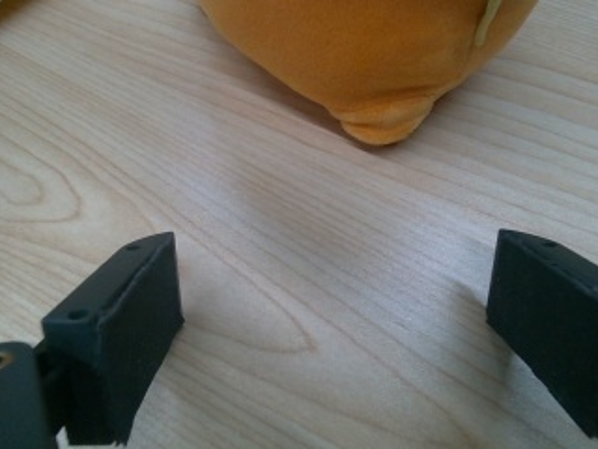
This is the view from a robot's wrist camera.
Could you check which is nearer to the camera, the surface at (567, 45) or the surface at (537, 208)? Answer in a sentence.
Comparing the surface at (567, 45) and the surface at (537, 208), the smaller distance from the camera belongs to the surface at (537, 208).
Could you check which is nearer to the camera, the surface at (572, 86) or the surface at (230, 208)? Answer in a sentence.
Comparing the surface at (572, 86) and the surface at (230, 208), the smaller distance from the camera belongs to the surface at (230, 208).
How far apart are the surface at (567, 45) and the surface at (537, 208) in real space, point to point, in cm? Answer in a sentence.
The real-world distance between the surface at (567, 45) and the surface at (537, 208) is approximately 8 cm.
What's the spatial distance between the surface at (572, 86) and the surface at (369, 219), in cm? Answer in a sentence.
In the real scene, the surface at (572, 86) and the surface at (369, 219) are separated by 10 cm, point to point.
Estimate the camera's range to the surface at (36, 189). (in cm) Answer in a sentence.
The range from the camera to the surface at (36, 189) is 13 cm.
